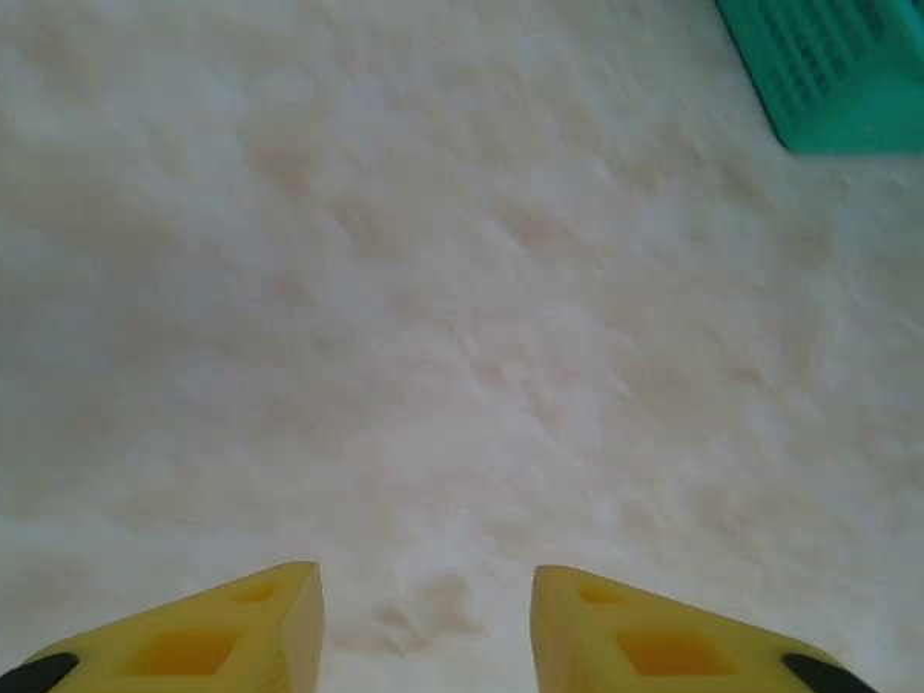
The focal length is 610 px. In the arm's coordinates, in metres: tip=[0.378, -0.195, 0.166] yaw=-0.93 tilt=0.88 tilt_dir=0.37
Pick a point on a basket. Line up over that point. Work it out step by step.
Basket: pixel (832, 62)
Going straight down, the gripper lands at: (302, 606)
Offset right in the image ≈ 0.277 m
Offset up in the image ≈ 0.300 m
Image right, in the arm's axes = (cos(yaw), sin(yaw)) = (cos(-0.93), sin(-0.93)) = (0.598, -0.802)
Image up, in the arm's axes = (-sin(yaw), cos(yaw)) = (0.802, 0.598)
Move = offset right × image right + offset up × image up = 0.277 × (0.598, -0.802) + 0.300 × (0.802, 0.598) = (0.406, -0.043) m
Goal = tip + move = (0.378, -0.195) + (0.406, -0.043) = (0.784, -0.238) m
Length of the move = √(0.406² + (-0.043)²) = 0.408 m
Lined up before moving (within 0.02 m)? 0.408 ≥ 0.02, so no
